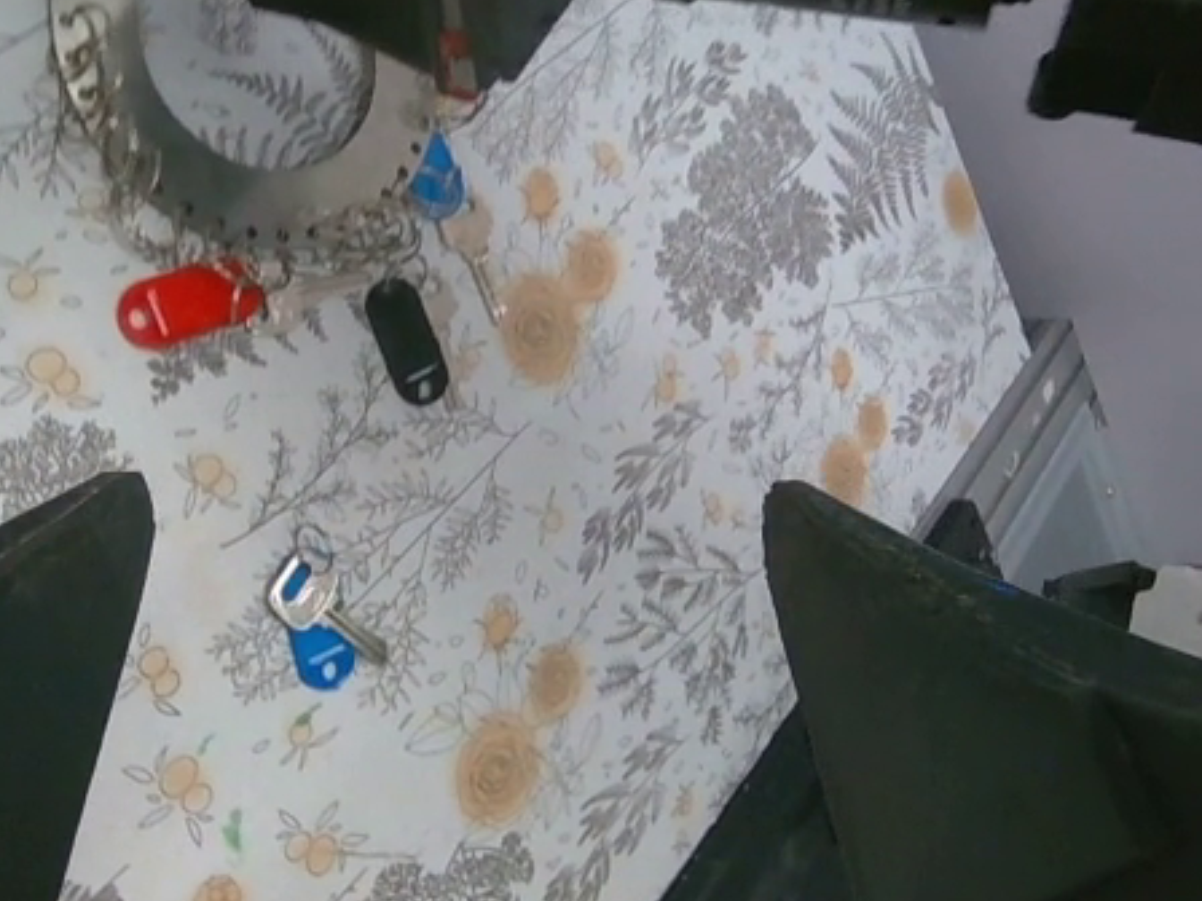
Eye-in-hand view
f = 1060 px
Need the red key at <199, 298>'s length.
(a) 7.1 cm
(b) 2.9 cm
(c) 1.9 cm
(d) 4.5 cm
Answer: (d) 4.5 cm
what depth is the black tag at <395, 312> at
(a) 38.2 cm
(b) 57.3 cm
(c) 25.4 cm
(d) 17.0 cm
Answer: (a) 38.2 cm
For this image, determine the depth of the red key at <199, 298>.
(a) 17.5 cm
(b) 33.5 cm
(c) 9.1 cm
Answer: (b) 33.5 cm
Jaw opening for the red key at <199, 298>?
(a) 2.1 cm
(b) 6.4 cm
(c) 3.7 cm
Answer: (a) 2.1 cm
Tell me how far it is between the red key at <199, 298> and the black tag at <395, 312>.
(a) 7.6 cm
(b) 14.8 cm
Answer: (a) 7.6 cm
